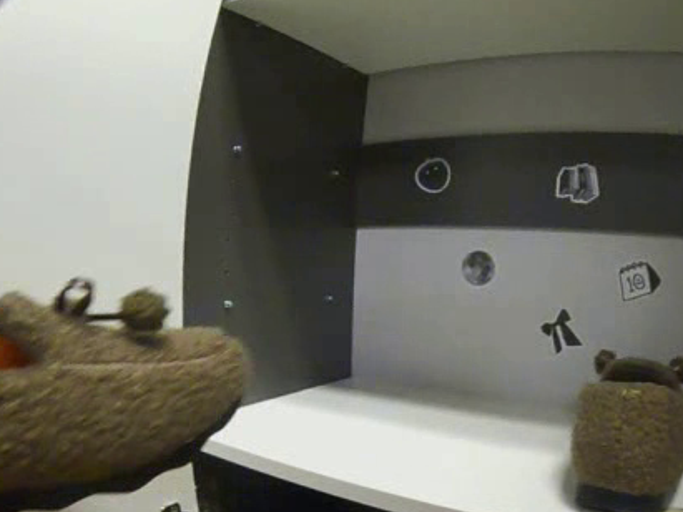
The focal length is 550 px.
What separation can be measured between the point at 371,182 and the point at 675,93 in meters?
0.37

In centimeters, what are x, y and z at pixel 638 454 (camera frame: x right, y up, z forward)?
(15.9, -11.6, 23.2)

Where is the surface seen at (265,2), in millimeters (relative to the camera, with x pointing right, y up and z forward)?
(-85, 287, 467)

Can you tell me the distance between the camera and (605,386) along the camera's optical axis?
26.7 centimetres

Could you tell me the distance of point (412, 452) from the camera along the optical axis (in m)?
0.37

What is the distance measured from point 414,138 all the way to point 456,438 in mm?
392

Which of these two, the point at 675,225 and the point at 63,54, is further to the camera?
the point at 675,225

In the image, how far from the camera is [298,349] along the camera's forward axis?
56.0cm

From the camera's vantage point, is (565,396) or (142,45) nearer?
(142,45)

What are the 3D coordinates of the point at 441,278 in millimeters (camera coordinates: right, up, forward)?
(111, -27, 585)

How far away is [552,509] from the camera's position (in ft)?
0.85

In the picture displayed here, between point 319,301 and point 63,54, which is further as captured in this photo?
point 319,301

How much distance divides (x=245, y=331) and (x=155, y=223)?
0.15 meters

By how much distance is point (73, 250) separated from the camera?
349 millimetres

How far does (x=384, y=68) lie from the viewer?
2.088 feet

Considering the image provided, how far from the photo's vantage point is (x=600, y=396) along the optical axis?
264 mm

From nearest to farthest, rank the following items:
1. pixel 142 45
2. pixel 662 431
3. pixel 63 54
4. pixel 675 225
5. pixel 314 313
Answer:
pixel 662 431 < pixel 63 54 < pixel 142 45 < pixel 675 225 < pixel 314 313

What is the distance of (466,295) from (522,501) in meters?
0.32

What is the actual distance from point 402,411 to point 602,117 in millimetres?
403

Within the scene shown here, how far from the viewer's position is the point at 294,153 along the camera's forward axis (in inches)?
21.92

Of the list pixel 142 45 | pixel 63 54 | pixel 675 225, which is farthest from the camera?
pixel 675 225

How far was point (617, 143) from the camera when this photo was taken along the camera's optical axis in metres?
0.49

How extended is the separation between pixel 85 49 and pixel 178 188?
0.524 ft
